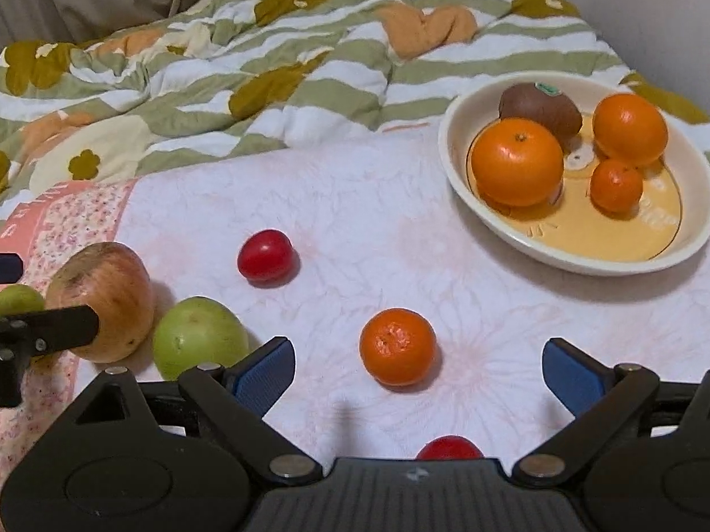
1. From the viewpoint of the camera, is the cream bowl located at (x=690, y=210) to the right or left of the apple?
right
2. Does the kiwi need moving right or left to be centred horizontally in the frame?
left
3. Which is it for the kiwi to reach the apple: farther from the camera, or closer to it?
closer
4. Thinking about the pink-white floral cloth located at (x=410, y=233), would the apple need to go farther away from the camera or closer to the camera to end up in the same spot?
farther
